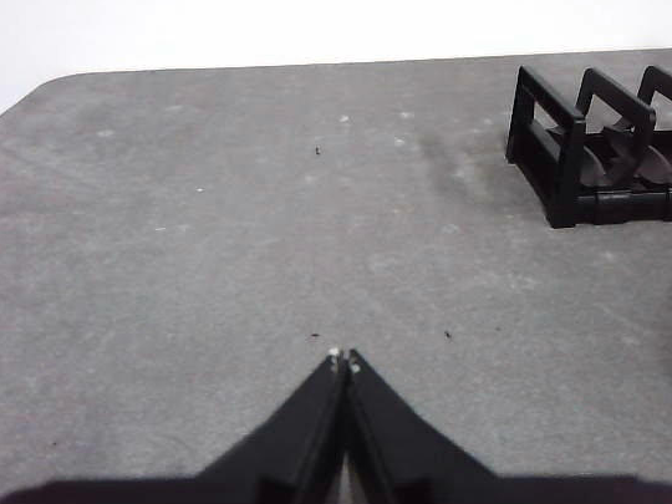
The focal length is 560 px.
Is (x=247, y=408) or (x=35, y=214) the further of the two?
(x=35, y=214)

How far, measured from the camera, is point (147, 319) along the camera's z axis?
0.33m

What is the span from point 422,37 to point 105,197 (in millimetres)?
470

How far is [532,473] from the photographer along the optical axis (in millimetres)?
237

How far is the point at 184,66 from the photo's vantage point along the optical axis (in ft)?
2.43

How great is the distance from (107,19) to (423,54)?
1.309 feet

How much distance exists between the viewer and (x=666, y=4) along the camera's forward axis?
0.73 meters

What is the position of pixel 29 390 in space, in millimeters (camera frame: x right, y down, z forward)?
(-154, 69, 286)

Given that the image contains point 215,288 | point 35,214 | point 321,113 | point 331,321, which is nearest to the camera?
point 331,321

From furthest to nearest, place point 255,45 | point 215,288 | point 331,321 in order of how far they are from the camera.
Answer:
point 255,45, point 215,288, point 331,321

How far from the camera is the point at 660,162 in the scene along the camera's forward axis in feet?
1.36

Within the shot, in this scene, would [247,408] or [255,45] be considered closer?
[247,408]

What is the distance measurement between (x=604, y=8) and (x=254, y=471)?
820 mm

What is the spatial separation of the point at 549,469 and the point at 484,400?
4.2 cm

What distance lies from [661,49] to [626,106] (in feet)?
1.53

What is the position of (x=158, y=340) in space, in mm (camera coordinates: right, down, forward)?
(-97, 49, 313)

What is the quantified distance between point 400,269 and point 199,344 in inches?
5.17

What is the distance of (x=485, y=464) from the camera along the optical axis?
9.51 inches

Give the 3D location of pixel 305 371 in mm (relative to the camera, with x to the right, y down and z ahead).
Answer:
(-16, 61, 290)

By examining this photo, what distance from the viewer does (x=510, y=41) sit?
29.31 inches

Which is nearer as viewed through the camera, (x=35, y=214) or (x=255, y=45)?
(x=35, y=214)

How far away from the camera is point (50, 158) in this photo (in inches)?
20.49

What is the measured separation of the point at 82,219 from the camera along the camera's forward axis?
1.399 ft
